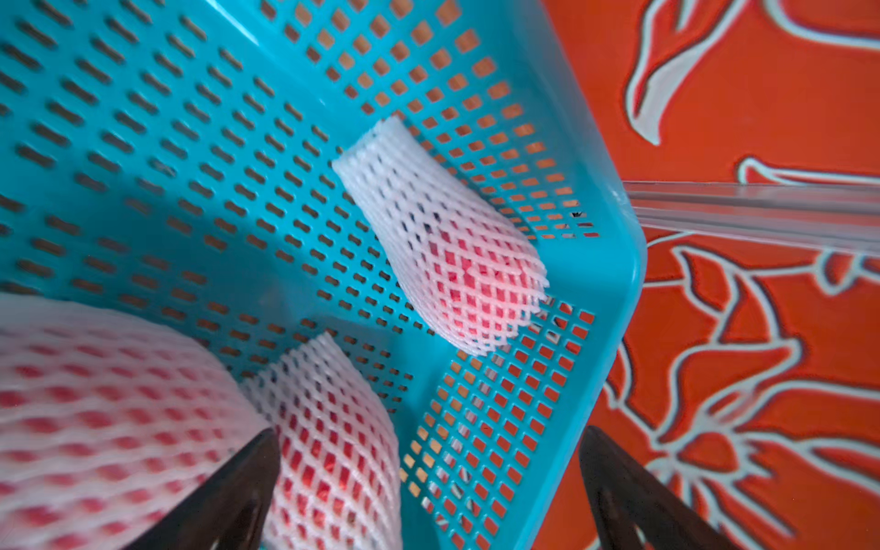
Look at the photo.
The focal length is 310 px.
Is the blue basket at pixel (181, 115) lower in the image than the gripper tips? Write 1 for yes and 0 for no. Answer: 0.
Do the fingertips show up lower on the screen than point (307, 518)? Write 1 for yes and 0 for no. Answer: 0.
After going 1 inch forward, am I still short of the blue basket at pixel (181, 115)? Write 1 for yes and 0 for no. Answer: 1
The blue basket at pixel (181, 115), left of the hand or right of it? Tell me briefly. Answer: Left for the blue basket at pixel (181, 115).
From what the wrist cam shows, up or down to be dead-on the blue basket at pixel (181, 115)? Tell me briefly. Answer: Up, in the image.
